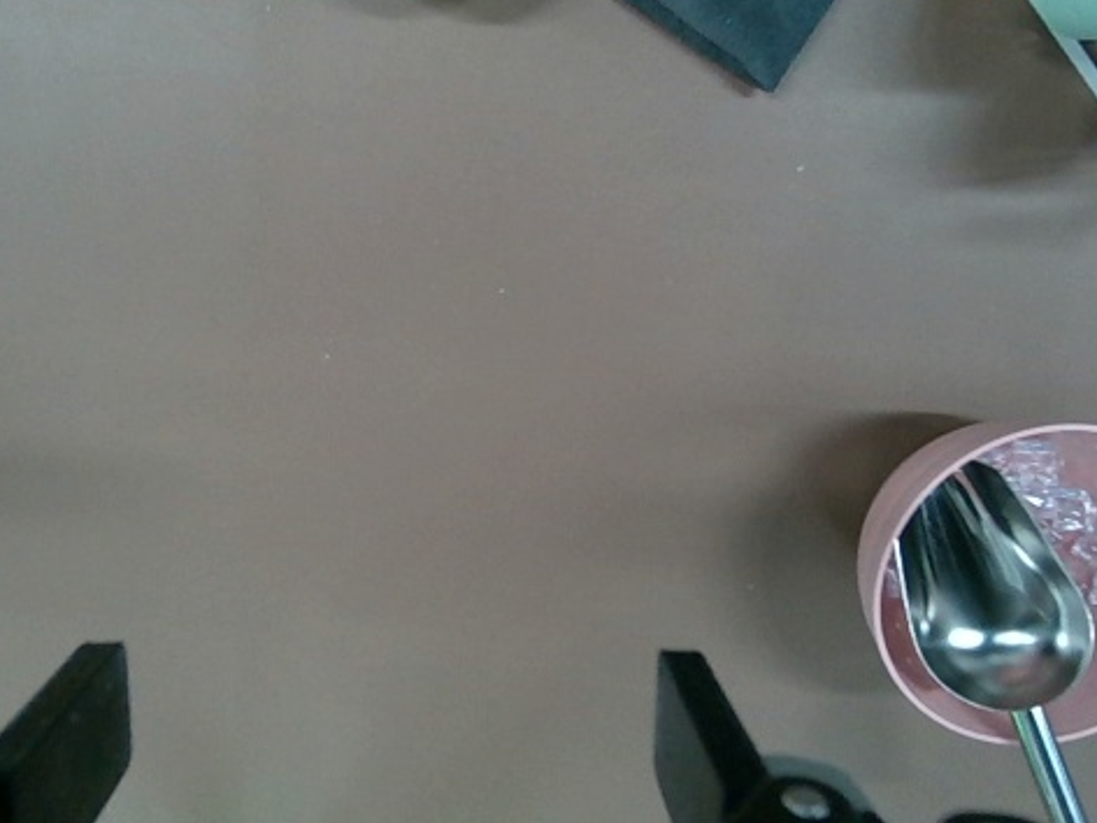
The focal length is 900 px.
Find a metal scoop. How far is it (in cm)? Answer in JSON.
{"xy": [998, 612], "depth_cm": 52.3}
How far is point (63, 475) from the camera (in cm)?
58.4
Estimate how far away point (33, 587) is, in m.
0.600
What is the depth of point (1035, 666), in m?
0.509
